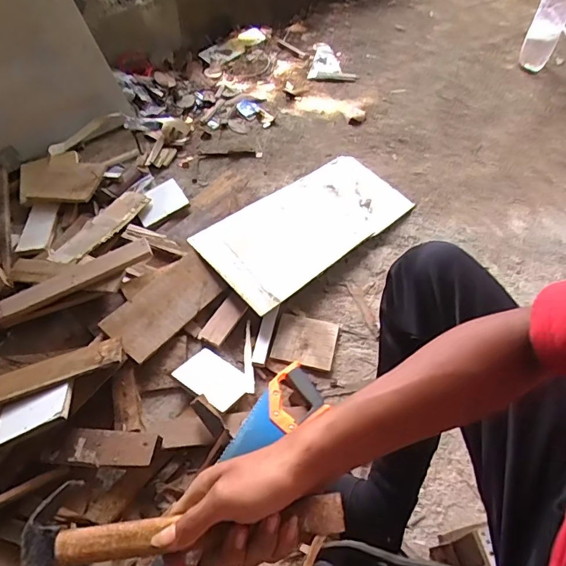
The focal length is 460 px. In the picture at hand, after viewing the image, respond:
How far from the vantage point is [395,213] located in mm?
1234

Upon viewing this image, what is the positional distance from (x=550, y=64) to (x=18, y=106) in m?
1.795

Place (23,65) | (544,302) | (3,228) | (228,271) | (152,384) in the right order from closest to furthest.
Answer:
(544,302) < (152,384) < (228,271) < (3,228) < (23,65)

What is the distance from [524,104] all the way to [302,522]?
1524 mm

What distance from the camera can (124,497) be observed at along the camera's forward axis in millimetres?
819

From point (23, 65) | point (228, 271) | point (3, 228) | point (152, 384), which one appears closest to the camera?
point (152, 384)

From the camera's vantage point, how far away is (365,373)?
0.968 m

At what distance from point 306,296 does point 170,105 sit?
0.888 meters

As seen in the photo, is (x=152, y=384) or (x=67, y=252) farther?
(x=67, y=252)

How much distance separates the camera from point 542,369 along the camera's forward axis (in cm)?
39.4

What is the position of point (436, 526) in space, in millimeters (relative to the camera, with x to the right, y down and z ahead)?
(264, 417, 789)

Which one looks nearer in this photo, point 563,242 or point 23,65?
point 563,242

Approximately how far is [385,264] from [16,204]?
1.001 metres

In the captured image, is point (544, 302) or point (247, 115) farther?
point (247, 115)

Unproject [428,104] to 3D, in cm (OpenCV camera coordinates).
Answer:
(46.9, -57.4, 147.9)

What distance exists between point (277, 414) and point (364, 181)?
0.705 meters

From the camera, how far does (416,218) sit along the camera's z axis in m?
1.216

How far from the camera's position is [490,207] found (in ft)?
3.937

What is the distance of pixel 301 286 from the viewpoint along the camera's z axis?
3.535 ft

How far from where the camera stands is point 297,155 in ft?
4.562

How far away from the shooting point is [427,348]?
16.66 inches

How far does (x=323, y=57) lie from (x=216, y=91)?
1.342 ft

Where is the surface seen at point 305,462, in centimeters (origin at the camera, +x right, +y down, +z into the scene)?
(1.8, 13.8, 35.3)
